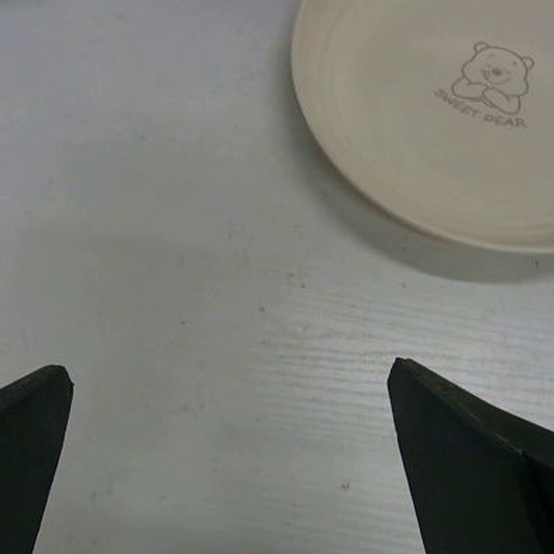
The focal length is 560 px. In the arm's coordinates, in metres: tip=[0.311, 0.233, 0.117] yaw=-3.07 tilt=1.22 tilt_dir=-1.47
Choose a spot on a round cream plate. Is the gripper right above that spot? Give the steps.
Round cream plate: pixel (506, 102)
Going straight down, the gripper lands at: (254, 423)
Offset right in the image ~ 0.126 m
Offset up in the image ~ 0.151 m
Image right, in the arm's axes = (cos(yaw), sin(yaw)) = (cos(-3.07), sin(-3.07)) = (-0.997, -0.072)
Image up, in the arm's axes = (-sin(yaw), cos(yaw)) = (0.072, -0.997)
Move = offset right * image right + offset up * image up = 0.126 * (-0.997, -0.072) + 0.151 * (0.072, -0.997) = (-0.115, -0.160) m
New position = tip + move = (0.311, 0.233) + (-0.115, -0.160) = (0.196, 0.073) m
Length of the move = sqrt((-0.115)**2 + (-0.160)**2) = 0.197 m
Lined up (within 0.02 m)? 0.197 >= 0.02, so no
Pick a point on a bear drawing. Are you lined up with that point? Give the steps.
Bear drawing: pixel (494, 74)
Going straight down, the gripper lands at: (254, 423)
Offset right in the image ~ 0.122 m
Offset up in the image ~ 0.168 m
Image right, in the arm's axes = (cos(yaw), sin(yaw)) = (cos(-3.07), sin(-3.07)) = (-0.997, -0.072)
Image up, in the arm's axes = (-sin(yaw), cos(yaw)) = (0.072, -0.997)
Move = offset right * image right + offset up * image up = 0.122 * (-0.997, -0.072) + 0.168 * (0.072, -0.997) = (-0.110, -0.176) m
New position = tip + move = (0.311, 0.233) + (-0.110, -0.176) = (0.201, 0.057) m
Length of the move = sqrt((-0.110)**2 + (-0.176)**2) = 0.208 m
Lined up (within 0.02 m)? 0.208 >= 0.02, so no
